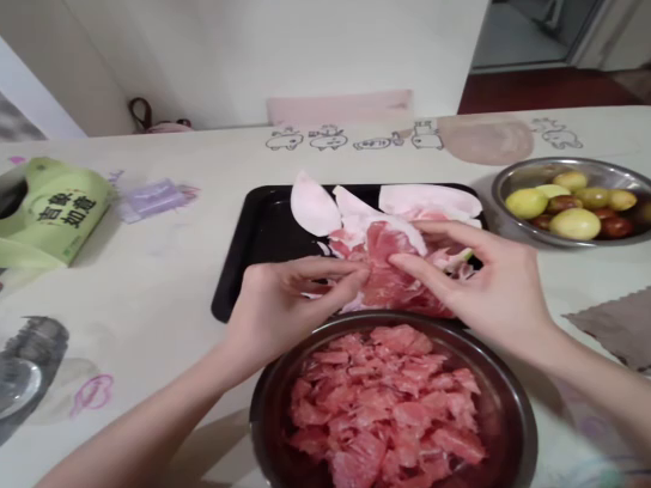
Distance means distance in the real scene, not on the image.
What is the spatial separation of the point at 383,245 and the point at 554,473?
0.300 meters

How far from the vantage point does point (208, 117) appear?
3.993 ft

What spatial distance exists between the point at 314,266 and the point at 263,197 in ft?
0.977

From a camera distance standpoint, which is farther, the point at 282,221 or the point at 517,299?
the point at 282,221

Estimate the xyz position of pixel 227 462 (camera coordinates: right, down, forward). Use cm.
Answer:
(-8.9, 26.3, 33.3)

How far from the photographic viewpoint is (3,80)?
31.52 inches

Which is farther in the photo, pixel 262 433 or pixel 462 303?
pixel 262 433

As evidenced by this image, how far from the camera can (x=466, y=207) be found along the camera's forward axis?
18.99 inches

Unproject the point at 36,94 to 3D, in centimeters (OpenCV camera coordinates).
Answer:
(-63.1, -43.3, 82.8)

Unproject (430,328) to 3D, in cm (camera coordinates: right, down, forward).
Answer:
(9.7, 10.4, 34.6)

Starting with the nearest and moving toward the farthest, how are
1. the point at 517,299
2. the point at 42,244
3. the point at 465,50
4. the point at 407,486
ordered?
the point at 517,299 < the point at 407,486 < the point at 42,244 < the point at 465,50

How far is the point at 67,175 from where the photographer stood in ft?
1.847

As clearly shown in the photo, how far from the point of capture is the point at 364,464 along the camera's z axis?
0.927 feet

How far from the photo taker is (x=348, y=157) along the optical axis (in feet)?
2.159

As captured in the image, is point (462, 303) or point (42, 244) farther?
point (42, 244)

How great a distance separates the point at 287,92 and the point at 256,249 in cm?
88.3

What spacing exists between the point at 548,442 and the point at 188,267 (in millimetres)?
467

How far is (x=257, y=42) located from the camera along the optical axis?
1.005m

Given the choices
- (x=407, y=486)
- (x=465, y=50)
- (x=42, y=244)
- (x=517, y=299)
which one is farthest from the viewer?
(x=465, y=50)

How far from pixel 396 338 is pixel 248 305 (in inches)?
6.33

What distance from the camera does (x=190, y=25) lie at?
37.56 inches

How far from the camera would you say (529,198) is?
0.470m

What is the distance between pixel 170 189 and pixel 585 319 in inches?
23.77
